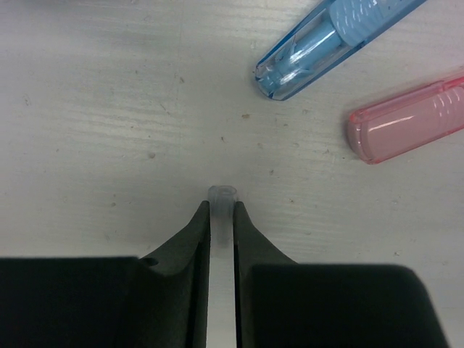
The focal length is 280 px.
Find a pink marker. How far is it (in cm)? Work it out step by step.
Position in the image: (409, 119)
Edge pixels: (401, 94), (421, 145)
Size in pixels = sqrt((421 - 401)^2 + (145 - 94)^2) = 55 px
Physical size ≈ 2.6 cm
Depth = focal length * physical size / size in pixels = 280 * 2.6 / 55 = 13.2 cm
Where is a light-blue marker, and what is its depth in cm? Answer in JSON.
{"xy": [326, 43], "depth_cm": 11.1}
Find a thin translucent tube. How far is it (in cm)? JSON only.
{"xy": [222, 194], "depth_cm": 14.8}
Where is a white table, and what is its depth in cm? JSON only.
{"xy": [109, 116], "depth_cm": 13.3}
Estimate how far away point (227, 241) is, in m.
0.158
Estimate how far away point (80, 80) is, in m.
0.127
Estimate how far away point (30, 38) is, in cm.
12.0
